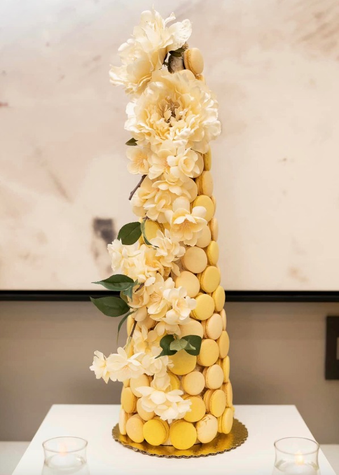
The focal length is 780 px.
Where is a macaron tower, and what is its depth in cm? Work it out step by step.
Position in the image: (169, 248)
Opposite edges: (155, 13), (172, 445)
Apparent size = √((172 − 155)² + (445 − 13)²) = 432 px
Actual size ≈ 74.2 cm
Depth = focal length × actual size ÷ apparent size = 780 × 74.2 ÷ 432 = 134.0 cm
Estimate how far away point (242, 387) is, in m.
1.627
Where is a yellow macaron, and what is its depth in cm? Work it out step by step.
Position in the image: (182, 434)
Opposite edges: (179, 419), (187, 448)
Apparent size = √((187 − 179)² + (448 − 419)²) = 30 px
Actual size ≈ 5.2 cm
Depth = focal length × actual size ÷ apparent size = 780 × 5.2 ÷ 30 = 135.2 cm
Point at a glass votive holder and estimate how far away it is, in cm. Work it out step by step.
Position in the image: (65, 453)
Opposite edges: (45, 455), (85, 451)
Apparent size = √((85 − 45)² + (455 − 451)²) = 40 px
Actual size ≈ 6.2 cm
Depth = focal length × actual size ÷ apparent size = 780 × 6.2 ÷ 40 = 120.9 cm
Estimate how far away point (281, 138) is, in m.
1.563
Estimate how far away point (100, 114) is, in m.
1.569
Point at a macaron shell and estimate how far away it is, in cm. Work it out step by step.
Position in the image: (206, 428)
Opposite edges: (203, 443), (211, 414)
Apparent size = √((211 − 203)² + (443 − 414)²) = 30 px
Actual size ≈ 5.3 cm
Depth = focal length × actual size ÷ apparent size = 780 × 5.3 ÷ 30 = 137.8 cm
